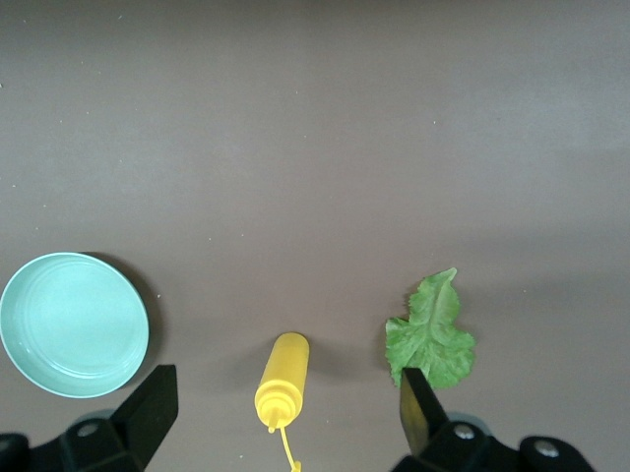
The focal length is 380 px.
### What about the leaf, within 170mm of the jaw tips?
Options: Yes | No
No

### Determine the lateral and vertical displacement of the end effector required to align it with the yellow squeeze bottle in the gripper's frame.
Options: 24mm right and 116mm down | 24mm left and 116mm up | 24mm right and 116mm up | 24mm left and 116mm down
24mm left and 116mm down

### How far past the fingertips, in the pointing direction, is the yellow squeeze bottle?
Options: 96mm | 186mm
186mm

